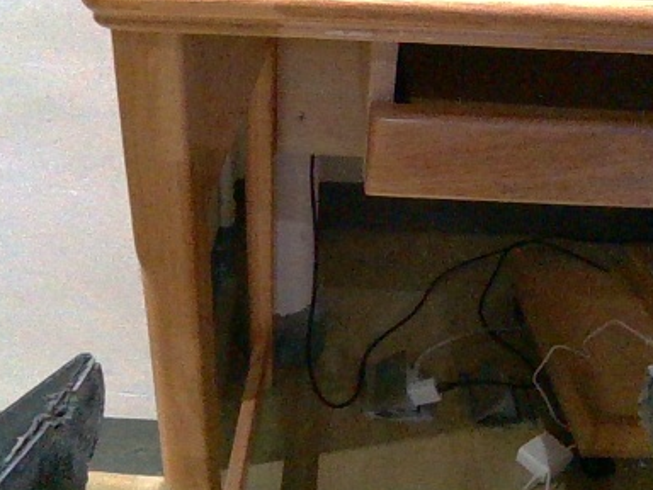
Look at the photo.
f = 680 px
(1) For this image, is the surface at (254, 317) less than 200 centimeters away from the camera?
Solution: Yes.
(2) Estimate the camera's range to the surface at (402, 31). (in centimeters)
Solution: 31.2 centimeters.
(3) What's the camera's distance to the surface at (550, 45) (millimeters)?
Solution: 310 millimeters.
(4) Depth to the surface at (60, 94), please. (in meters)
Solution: 0.653 meters.
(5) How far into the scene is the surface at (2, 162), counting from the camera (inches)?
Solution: 27.1 inches.
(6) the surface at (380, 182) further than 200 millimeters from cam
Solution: Yes.
